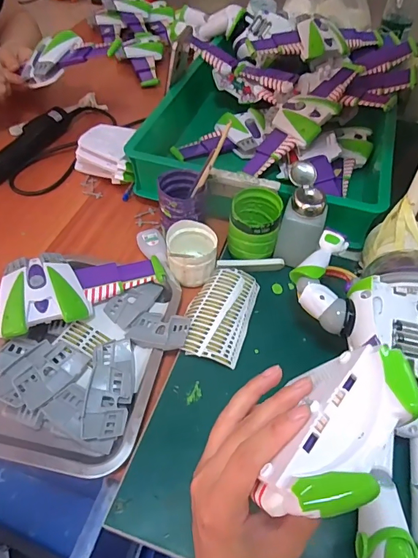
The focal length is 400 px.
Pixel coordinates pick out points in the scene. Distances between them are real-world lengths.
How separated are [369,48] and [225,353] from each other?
0.71m

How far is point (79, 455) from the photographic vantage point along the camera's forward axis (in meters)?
0.39

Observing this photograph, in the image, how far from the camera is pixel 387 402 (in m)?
0.21

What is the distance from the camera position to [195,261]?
1.605ft

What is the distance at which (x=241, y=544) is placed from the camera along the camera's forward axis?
0.21 meters

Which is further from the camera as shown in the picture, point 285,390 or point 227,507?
point 285,390

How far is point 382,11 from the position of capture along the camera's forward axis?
830 mm

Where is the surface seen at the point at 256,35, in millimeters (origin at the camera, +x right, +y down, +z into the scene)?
(93, -473, 791)

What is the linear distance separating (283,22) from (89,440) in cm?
82.6

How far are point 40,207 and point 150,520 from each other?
462 mm

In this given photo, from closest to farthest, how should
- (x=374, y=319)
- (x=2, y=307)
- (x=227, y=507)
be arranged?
(x=227, y=507) → (x=374, y=319) → (x=2, y=307)

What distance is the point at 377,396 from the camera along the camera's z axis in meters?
0.21

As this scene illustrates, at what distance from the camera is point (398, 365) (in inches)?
8.35

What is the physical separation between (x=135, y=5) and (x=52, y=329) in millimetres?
879

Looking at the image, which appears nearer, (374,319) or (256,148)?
(374,319)

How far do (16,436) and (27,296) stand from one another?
0.478ft

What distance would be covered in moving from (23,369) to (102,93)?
0.65 metres

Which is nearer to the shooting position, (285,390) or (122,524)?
(285,390)

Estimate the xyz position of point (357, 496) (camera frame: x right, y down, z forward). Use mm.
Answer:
(65, 96, 175)

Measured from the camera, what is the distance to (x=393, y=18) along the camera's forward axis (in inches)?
32.75

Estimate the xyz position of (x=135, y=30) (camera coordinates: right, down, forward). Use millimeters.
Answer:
(-172, -578, 950)

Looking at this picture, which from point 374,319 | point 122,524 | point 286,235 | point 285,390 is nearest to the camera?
point 285,390

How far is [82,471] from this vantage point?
374mm
